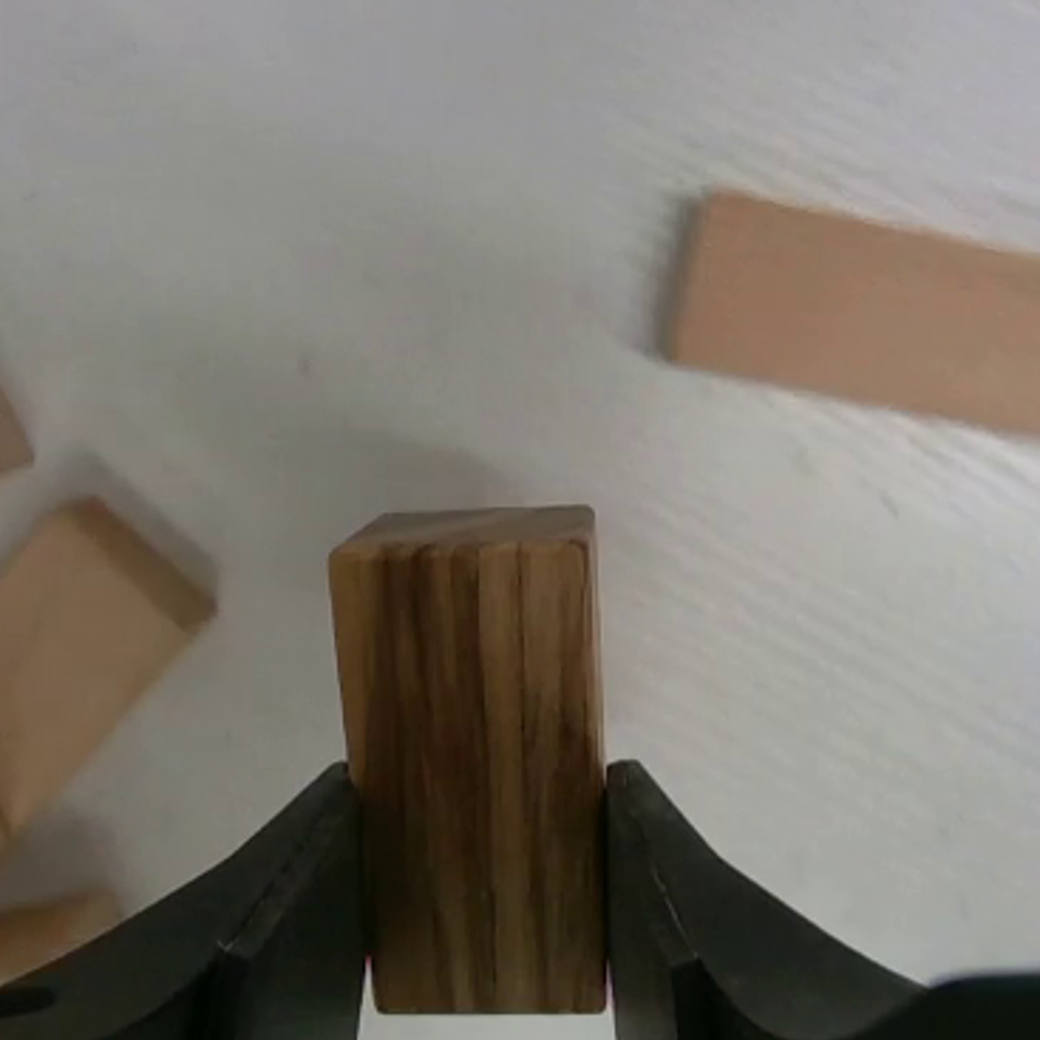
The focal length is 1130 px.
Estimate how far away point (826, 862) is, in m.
0.20
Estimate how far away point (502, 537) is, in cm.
12.8
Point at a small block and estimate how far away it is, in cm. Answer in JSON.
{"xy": [4, 945], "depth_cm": 19.1}
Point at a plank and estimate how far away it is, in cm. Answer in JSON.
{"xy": [925, 321], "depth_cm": 16.0}
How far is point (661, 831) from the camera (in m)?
0.11
